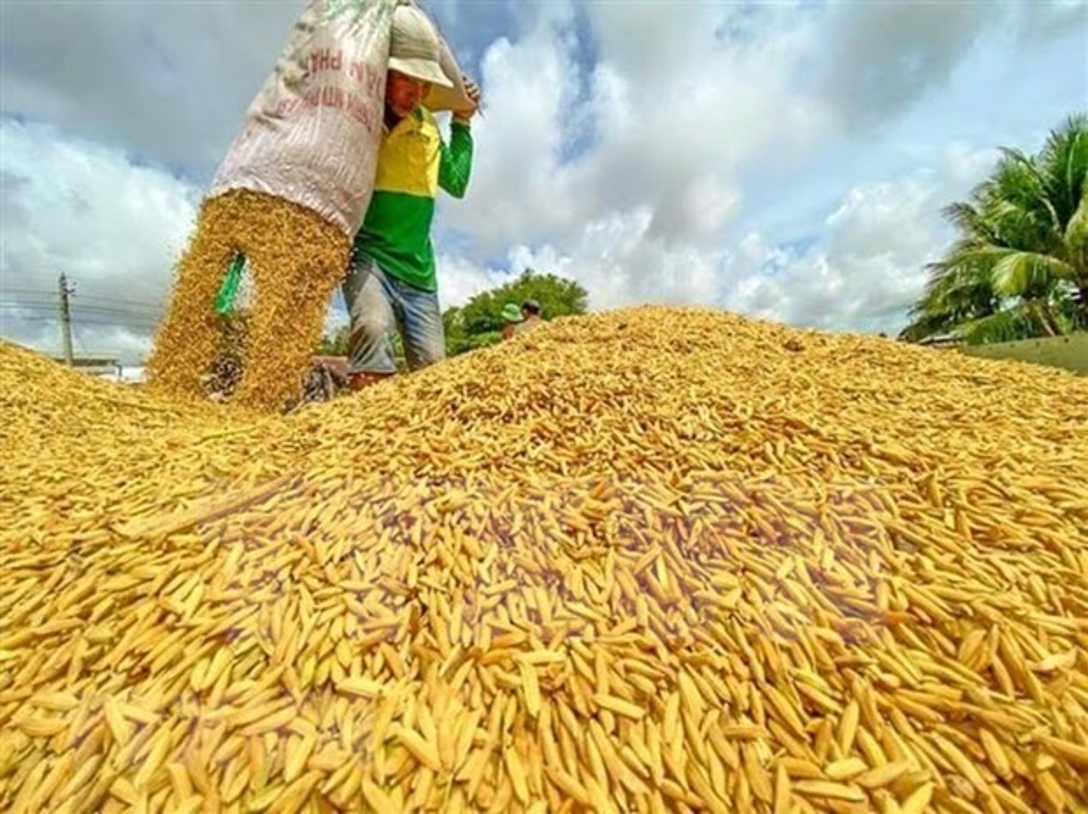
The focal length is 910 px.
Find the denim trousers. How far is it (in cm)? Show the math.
Location: (386, 316)
Opposite edges: (350, 267), (425, 365)
Apparent size = √((425 − 350)² + (365 − 267)²) = 123 px
Real size ≈ 46.1 cm
Distance from the camera = focal length × real size ÷ apparent size = 910 × 46.1 ÷ 123 = 341.1 cm
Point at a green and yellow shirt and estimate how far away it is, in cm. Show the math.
Location: (413, 195)
Opposite edges: (392, 274), (432, 114)
Apparent size = √((432 − 392)² + (274 − 114)²) = 165 px
Real size ≈ 62.5 cm
Distance from the camera = focal length × real size ÷ apparent size = 910 × 62.5 ÷ 165 = 344.7 cm
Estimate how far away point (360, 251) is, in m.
3.42
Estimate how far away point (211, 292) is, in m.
3.29
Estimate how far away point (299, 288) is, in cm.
324.6
